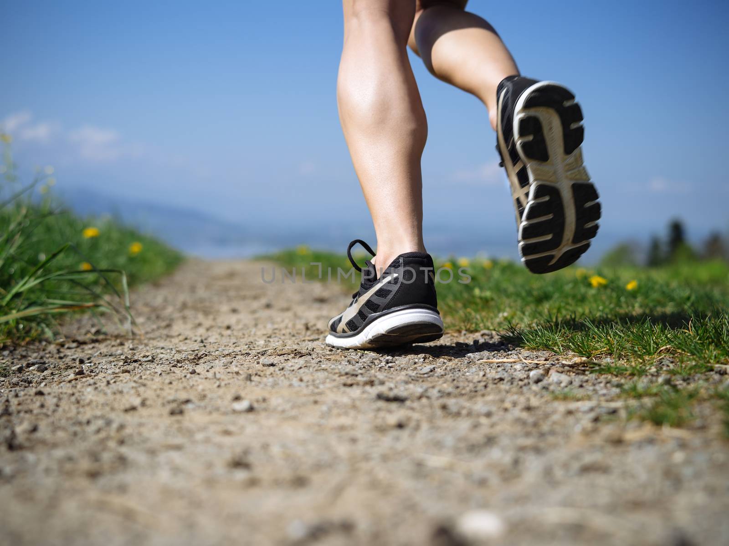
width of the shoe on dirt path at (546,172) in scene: 8.1 cm
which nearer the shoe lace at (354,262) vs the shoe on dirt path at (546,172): the shoe on dirt path
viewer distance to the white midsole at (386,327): 84.5 cm
